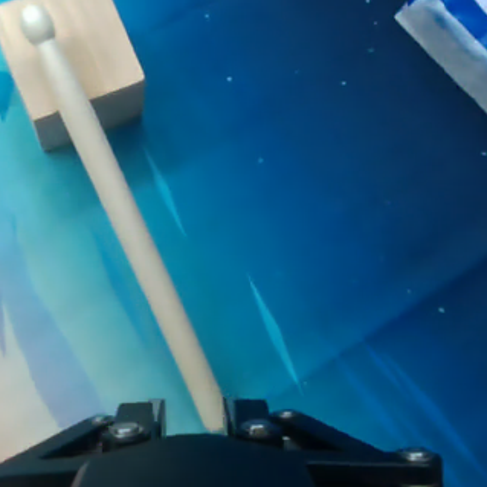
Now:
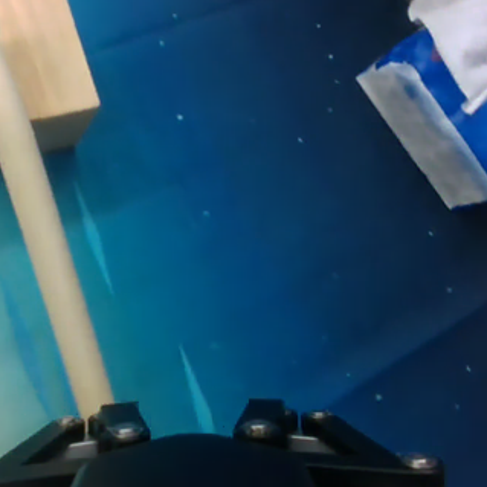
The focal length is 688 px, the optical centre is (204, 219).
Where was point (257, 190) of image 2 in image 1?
[307, 133]
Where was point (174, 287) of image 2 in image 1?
[241, 226]
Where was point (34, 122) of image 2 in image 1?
[93, 101]
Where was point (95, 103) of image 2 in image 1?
[140, 77]
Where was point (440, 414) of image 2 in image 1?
out of view
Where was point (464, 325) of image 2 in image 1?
out of view
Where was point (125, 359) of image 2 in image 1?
[205, 290]
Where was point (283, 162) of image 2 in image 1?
[329, 106]
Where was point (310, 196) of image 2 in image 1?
[359, 132]
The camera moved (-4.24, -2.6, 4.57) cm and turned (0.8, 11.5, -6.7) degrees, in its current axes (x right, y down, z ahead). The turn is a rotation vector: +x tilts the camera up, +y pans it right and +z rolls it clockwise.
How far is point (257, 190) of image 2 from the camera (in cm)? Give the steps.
In image 1: (307, 133)
Lens distortion: small
Without the rotation = (307, 133) rotated by (-0.8, -11.5, 6.7) degrees = (177, 148)
Disparity in x = 177 − 257 = -80 px
Pixels from centre = 177 − 204 = -27 px
Depth = (focal length × move right − pixels from centre × move ahead) ÷ disparity = (688 × (-4.24) − (-27) × 4.57) ÷ (-80) = (-2917.12 − (-123.39)) ÷ (-80) = -2793.73 ÷ (-80) = 34.9 cm
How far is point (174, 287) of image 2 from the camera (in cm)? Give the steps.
In image 1: (241, 226)
Lens distortion: small
Without the rotation = (241, 226) rotated by (-0.8, -11.5, 6.7) degrees = (101, 232)
Disparity in x = 101 − 174 = -73 px
Pixels from centre = 101 − 204 = -103 px
Depth = (focal length × move right − pixels from centre × move ahead) ÷ disparity = (688 × (-4.24) − (-103) × 4.57) ÷ (-73) = (-2917.12 − (-470.71)) ÷ (-73) = -2446.41 ÷ (-73) = 33.5 cm
